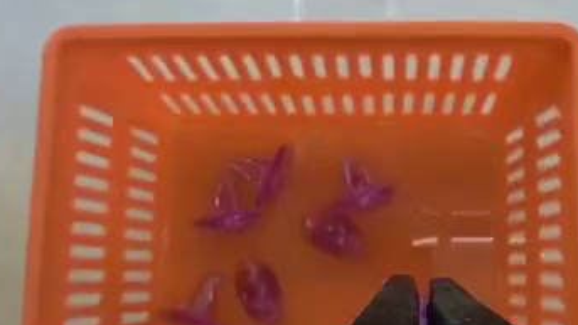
Q1. Compute the depth of the orange basket located at column 71, row 202 in camera coordinates. Report lengths in cm.
A1. 16.9

Q2. Please tell me the depth of point column 2, row 175 as seen from the camera. Report lengths in cm.
A2. 23.0

Q3. Of point column 167, row 34 and point column 226, row 2, which one is farther from the camera?
A3. point column 226, row 2

Q4. How far does the camera sit from point column 16, row 209 (cm)?
A4. 22.6

